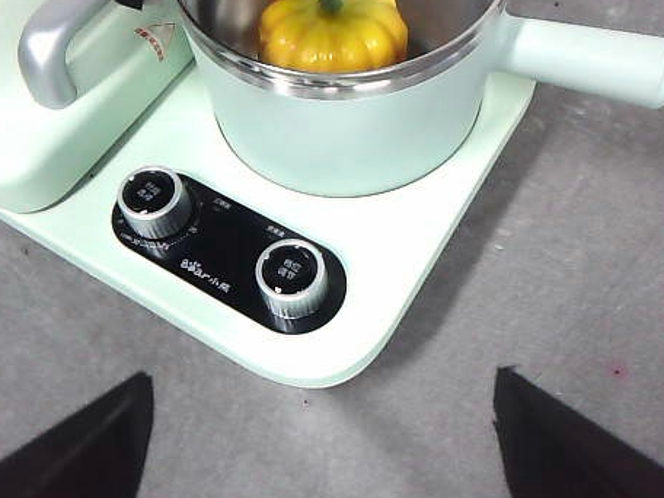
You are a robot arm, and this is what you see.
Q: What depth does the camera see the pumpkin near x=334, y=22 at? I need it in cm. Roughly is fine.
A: ~34 centimetres
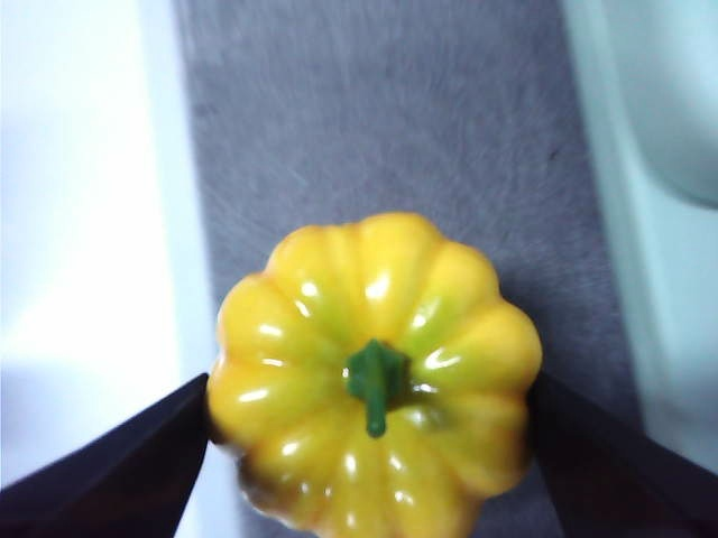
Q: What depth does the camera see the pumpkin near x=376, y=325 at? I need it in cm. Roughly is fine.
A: ~11 centimetres
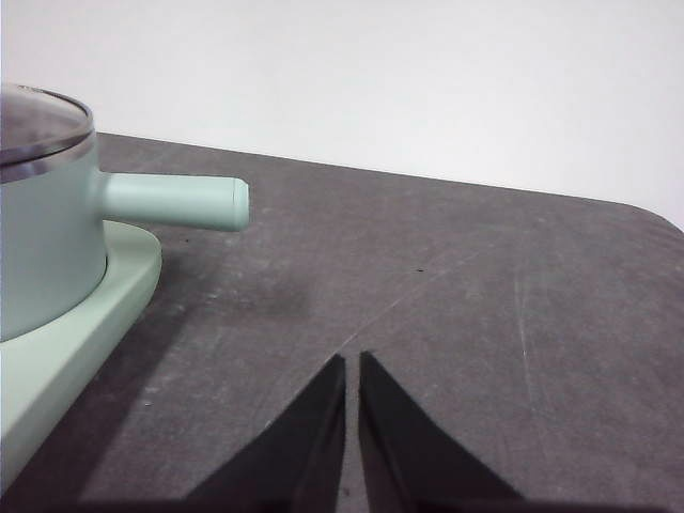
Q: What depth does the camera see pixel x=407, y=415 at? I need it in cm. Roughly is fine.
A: ~9 centimetres
